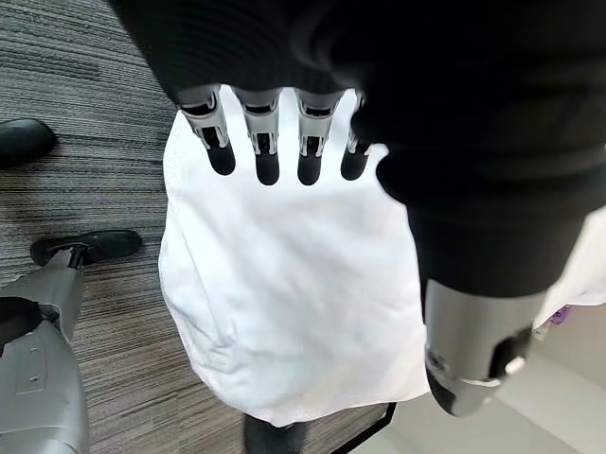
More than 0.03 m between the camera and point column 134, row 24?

yes

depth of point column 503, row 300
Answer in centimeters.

6.1 cm

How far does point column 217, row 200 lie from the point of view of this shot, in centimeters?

30.5 cm

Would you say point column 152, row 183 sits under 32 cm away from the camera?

no

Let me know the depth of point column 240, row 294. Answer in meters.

0.299 m

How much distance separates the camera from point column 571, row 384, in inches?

48.3 in

